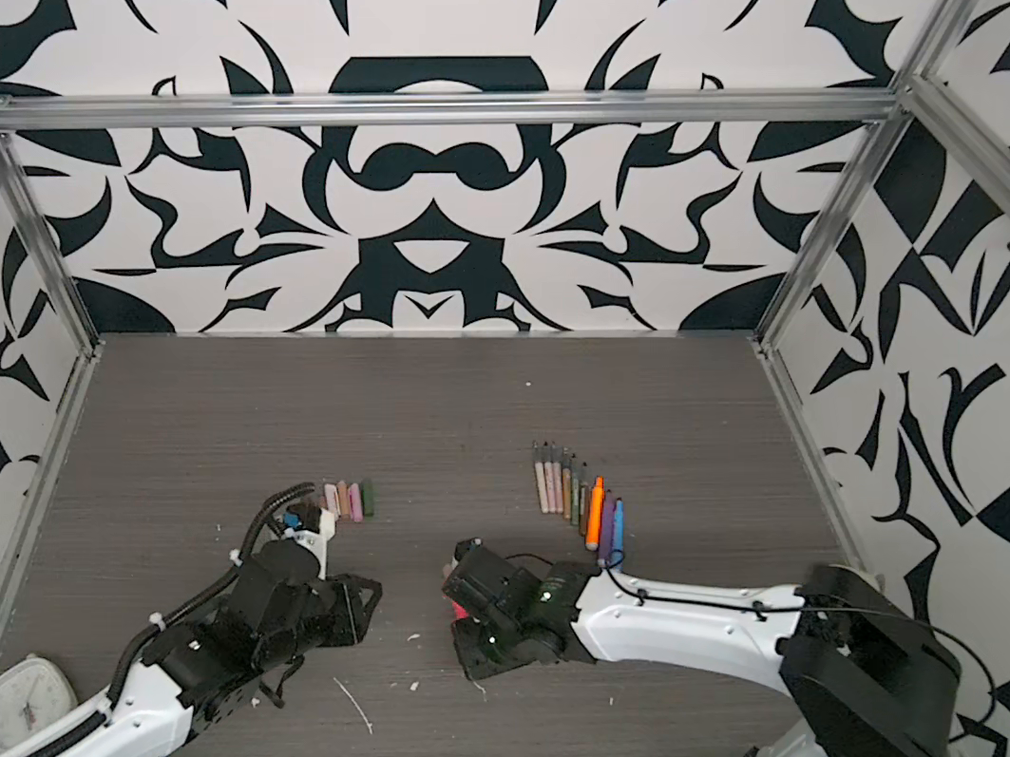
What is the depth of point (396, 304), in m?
1.23
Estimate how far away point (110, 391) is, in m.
1.20
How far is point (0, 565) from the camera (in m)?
1.01
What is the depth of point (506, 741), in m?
0.82
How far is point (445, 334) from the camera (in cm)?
124.2
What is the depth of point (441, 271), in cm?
117.7
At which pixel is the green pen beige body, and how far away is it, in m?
(539, 453), 1.079 m
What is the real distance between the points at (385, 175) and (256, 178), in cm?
19.0
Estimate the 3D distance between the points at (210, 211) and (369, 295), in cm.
28.9
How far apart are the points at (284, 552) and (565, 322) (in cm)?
79.8
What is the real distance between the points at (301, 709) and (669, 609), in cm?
48.1
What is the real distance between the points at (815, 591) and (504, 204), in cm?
74.6
